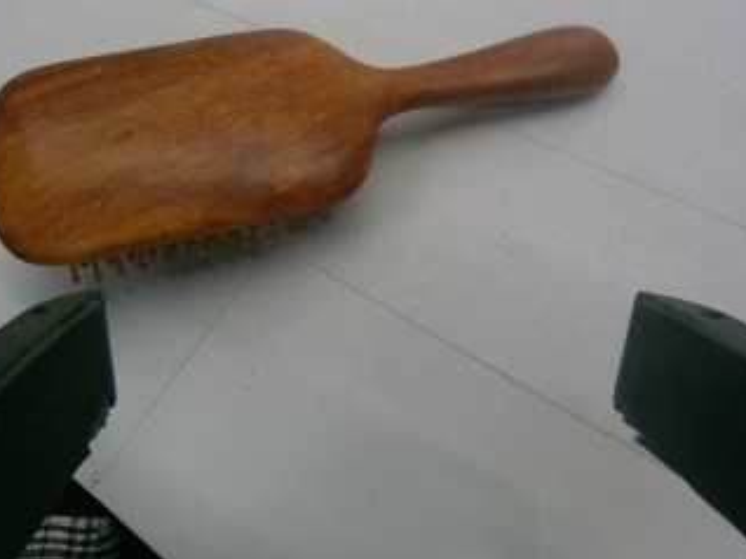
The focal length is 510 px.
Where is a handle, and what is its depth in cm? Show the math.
Location: (557, 64)
Edges: (497, 46), (505, 102)
Apparent span = √((505 - 497)² + (102 - 46)²) = 57 px
Physical span ≈ 2.2 cm
Distance = focal length · physical span / apparent span = 510 · 2.2 / 57 = 19.7 cm
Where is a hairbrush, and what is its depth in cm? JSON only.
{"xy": [177, 149], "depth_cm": 16.4}
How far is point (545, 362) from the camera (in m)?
0.171
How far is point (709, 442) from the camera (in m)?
0.075
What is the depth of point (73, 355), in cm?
7.9
